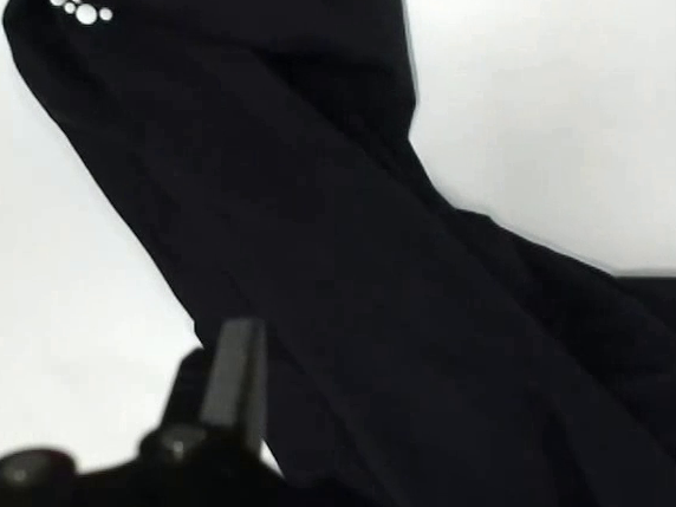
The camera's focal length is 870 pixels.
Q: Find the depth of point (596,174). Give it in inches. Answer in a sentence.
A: The estimated depth of point (596,174) from the camera is 17.7 inches.
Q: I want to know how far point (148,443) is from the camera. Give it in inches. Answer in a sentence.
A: The depth of point (148,443) is 4.6 inches.
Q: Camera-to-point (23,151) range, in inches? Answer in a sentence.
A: The estimated depth of point (23,151) from the camera is 20.2 inches.
